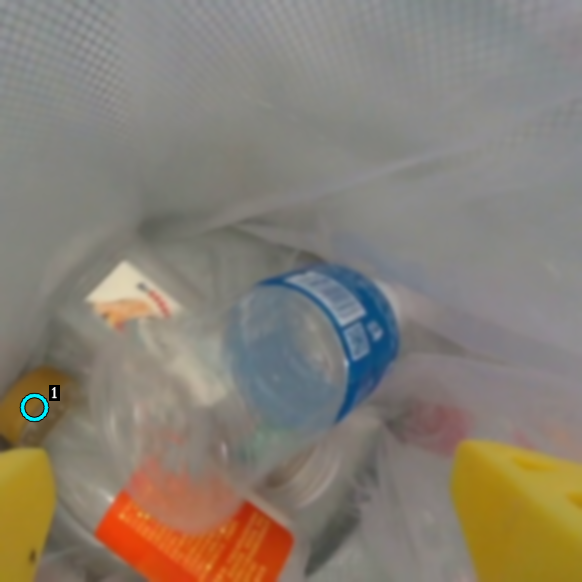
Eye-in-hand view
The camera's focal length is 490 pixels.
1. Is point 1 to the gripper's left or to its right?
left
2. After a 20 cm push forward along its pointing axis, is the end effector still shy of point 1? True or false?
false
